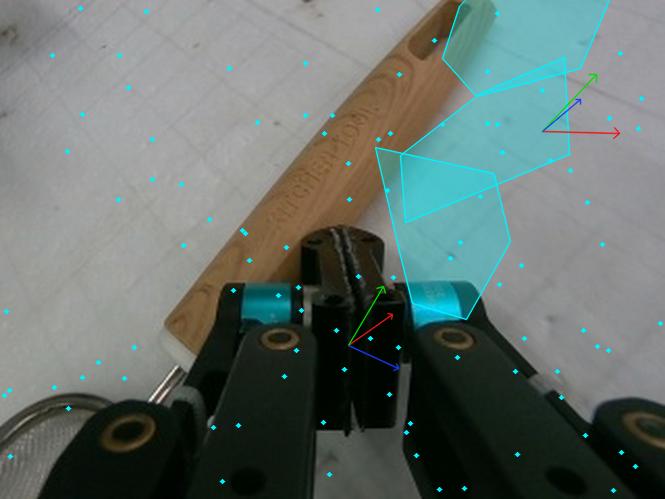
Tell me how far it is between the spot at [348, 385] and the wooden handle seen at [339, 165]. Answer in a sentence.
The wooden handle seen at [339, 165] lies at a distance from the spot at [348, 385] of about 1.9 inches.
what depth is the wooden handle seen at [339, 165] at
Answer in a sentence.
The estimated depth of the wooden handle seen at [339, 165] from the camera is 3.9 inches.
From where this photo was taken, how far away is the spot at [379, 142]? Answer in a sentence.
The z-distance from the camera to the spot at [379, 142] is 4.3 inches.
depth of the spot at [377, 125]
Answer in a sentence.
Looking through the camera, the spot at [377, 125] is about 4.4 inches away.
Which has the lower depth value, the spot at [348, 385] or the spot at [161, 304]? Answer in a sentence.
Of the spot at [348, 385] and the spot at [161, 304], the camera is closer to the spot at [348, 385].
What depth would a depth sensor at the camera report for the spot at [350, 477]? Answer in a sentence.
From the lens, the spot at [350, 477] is about 3.7 inches away.
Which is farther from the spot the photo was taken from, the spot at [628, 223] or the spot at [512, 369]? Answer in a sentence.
Comparing the spot at [512, 369] and the spot at [628, 223], the more distant object is the spot at [628, 223].
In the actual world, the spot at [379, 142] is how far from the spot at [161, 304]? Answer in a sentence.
The direct distance between the spot at [379, 142] and the spot at [161, 304] works out to 2.9 inches.
